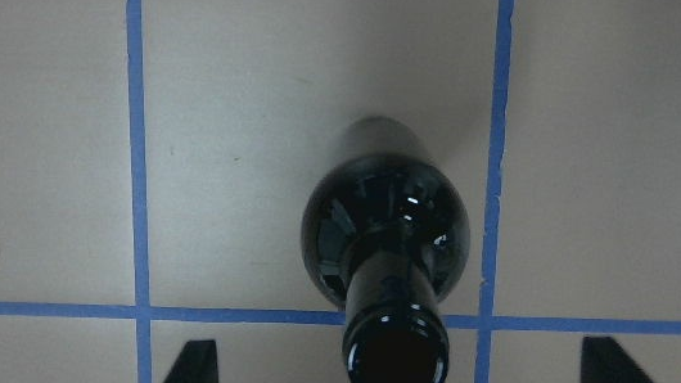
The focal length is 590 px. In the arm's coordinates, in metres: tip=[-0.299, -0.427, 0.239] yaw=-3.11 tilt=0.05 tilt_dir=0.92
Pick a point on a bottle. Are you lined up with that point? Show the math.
Bottle: at (384, 220)
Where the gripper would land: (395, 351)
Error right in the picture ~ 0.000 m
Error up in the picture ~ 0.016 m
Picture right, in the arm's axes = (cos(yaw), sin(yaw)) = (cos(-3.11), sin(-3.11)) = (-1.000, -0.032)
Picture up, in the arm's axes = (-sin(yaw), cos(yaw)) = (0.032, -1.000)
Move = error right * picture right + error up * picture up = 0.000 * (-1.000, -0.032) + 0.016 * (0.032, -1.000) = (0.001, -0.016) m
Goal = tip + move = (-0.299, -0.427) + (0.001, -0.016) = (-0.298, -0.443) m
Distance to move = sqrt(0.001**2 + (-0.016)**2) = 0.016 m
Lined up (within 0.02 m)? 0.016 < 0.02, so yes
